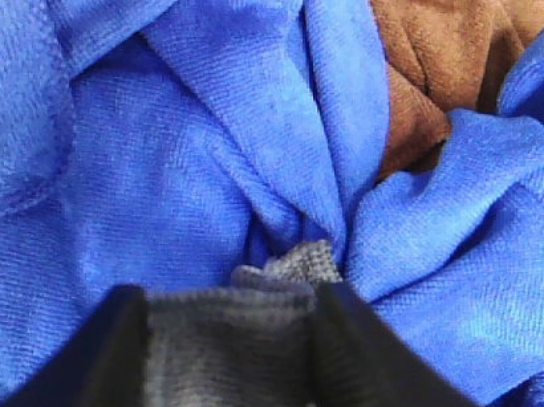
The brown cloth located at column 430, row 3 lies at roughly 0.237 metres from the camera.
In this photo, of the point at column 474, row 161 and the point at column 361, row 386, the one closer to the camera is the point at column 361, row 386.
The 3D distance between the point at column 121, row 265 and the brown cloth located at column 430, row 3 comes to 0.147 metres.
